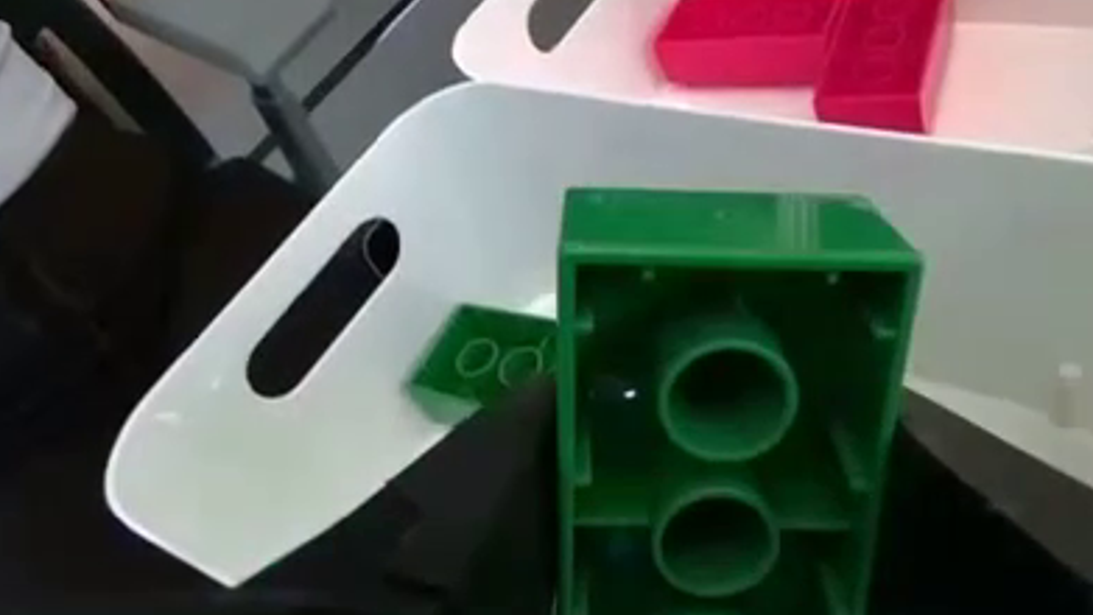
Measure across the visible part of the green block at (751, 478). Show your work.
Actual size ≈ 3.1 cm
Endpoints: (557, 474), (886, 481)
Apparent size = sqrt((886 - 557)^2 + (481 - 474)^2) = 329 px
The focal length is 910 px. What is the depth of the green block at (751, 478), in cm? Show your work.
Depth = focal length * actual size / apparent size = 910 * 3.1 / 329 = 8.6 cm
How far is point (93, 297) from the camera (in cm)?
62.1
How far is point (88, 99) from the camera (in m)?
1.00
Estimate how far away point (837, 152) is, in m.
0.19
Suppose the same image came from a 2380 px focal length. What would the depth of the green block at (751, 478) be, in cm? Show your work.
Depth = focal length * actual size / apparent size = 2380 * 3.1 / 329 = 22.4 cm
